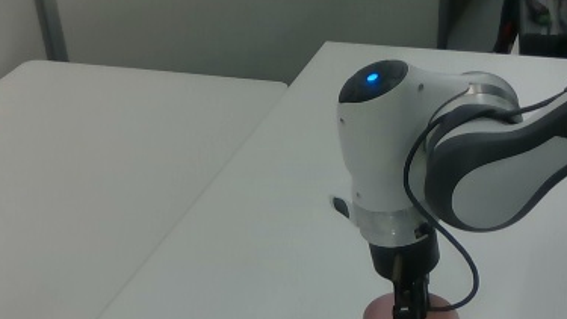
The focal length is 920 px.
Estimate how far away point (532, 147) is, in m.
0.791
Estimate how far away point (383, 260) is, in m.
0.988
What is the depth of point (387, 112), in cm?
86.1
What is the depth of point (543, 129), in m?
0.784
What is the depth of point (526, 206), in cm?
82.4
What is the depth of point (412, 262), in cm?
97.9
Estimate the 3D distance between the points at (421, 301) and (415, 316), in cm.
4.4
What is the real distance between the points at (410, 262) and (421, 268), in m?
0.017
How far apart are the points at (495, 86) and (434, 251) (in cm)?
19.2
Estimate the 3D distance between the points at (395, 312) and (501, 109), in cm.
24.9
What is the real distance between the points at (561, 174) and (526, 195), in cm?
3.5
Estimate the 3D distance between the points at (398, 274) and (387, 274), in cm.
1.3
